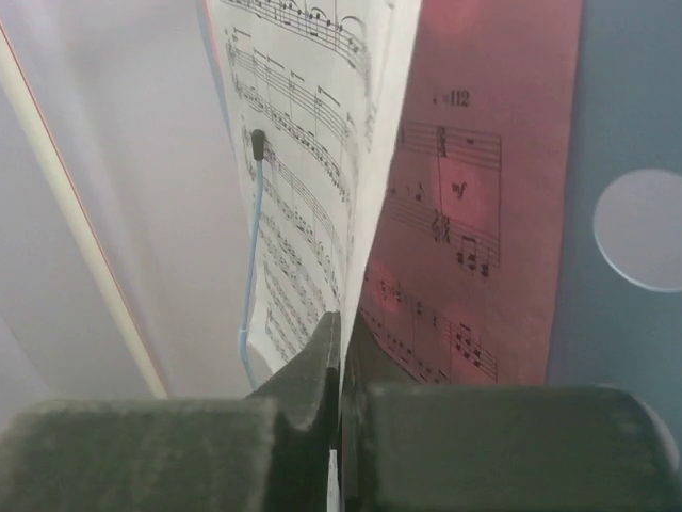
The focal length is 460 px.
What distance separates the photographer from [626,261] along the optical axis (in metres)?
0.078

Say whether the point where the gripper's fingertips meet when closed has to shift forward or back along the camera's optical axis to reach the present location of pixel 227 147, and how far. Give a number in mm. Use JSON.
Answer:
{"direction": "forward", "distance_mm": 372}

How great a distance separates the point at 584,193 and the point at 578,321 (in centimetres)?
2.7

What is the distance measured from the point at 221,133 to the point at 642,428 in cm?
52.9

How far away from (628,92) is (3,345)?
106.4 cm

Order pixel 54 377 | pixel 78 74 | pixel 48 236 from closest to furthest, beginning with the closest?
1. pixel 78 74
2. pixel 48 236
3. pixel 54 377

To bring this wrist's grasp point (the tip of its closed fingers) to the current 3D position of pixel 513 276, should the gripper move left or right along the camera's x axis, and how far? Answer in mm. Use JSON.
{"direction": "right", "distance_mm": 38}

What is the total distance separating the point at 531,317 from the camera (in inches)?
4.04

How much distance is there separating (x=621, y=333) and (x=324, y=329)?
2.69 inches

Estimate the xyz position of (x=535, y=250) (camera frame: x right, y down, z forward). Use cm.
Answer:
(4.0, -0.1, 9.5)

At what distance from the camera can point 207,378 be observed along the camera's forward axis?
29.27 inches

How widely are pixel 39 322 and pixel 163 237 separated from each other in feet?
1.283

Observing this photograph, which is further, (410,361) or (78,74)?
(78,74)

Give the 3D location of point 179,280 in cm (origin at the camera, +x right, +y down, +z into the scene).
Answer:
(-22.6, 3.4, 65.0)

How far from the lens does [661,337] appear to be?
0.077 metres

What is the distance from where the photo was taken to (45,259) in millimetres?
725

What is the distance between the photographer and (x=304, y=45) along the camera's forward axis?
0.129m

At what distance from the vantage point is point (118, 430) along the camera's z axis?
0.032 m

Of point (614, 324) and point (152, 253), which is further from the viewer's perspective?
point (152, 253)

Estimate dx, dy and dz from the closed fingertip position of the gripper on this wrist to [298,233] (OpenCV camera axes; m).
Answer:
(-0.016, -0.029, 0.022)

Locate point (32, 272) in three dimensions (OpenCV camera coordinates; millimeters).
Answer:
(-503, 27, 754)

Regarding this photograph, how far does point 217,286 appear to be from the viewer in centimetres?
63.0

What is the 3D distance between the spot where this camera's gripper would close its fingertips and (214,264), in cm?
49.1

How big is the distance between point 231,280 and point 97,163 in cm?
22.8

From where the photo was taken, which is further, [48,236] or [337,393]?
[48,236]

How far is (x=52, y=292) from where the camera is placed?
0.762m

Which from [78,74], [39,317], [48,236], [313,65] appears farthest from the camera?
[39,317]
